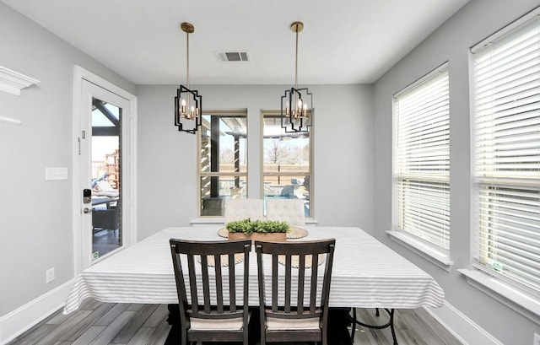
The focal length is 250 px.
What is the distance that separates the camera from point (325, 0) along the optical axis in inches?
75.4

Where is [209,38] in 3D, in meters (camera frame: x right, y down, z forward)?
(-0.58, -1.30, 2.46)

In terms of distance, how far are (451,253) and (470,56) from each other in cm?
157

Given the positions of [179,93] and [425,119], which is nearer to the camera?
[179,93]

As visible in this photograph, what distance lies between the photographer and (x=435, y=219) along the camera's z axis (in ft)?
7.90

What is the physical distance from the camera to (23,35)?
2.11m

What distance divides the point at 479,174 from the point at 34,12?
3737mm

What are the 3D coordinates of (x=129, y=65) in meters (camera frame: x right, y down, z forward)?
(-1.71, -1.31, 3.09)

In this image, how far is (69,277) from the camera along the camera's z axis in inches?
102

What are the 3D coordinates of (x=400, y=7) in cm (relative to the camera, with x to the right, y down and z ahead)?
(102, -129, 198)

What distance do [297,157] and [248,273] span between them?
2.76 metres

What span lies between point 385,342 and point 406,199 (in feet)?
5.20

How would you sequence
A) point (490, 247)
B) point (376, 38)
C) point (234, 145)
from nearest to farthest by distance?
point (490, 247), point (376, 38), point (234, 145)

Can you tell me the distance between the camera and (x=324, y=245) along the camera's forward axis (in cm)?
131

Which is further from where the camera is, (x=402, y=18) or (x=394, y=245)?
(x=394, y=245)

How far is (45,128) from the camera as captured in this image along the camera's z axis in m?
2.32

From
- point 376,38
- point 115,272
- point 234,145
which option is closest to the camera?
point 115,272

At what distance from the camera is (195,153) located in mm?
3828

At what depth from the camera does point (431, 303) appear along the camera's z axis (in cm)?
148

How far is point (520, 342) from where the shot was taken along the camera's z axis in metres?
1.54

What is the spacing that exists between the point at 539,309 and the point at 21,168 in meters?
3.72

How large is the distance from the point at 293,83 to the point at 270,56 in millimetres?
916

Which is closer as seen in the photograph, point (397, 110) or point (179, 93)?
point (179, 93)
